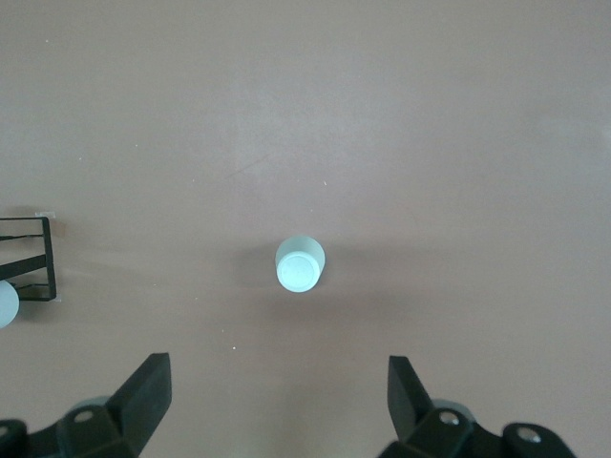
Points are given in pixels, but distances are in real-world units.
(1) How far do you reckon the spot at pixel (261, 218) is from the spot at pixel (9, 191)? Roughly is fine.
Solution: 39 centimetres.
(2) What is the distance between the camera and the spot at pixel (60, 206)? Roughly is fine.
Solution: 56 centimetres.
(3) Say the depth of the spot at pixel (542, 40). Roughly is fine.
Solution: 52 centimetres.
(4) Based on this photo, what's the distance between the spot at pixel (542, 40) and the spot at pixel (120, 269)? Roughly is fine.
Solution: 71 centimetres.
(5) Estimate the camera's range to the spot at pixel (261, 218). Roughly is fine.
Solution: 56 centimetres.
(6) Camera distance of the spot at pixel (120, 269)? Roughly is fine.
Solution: 58 centimetres.
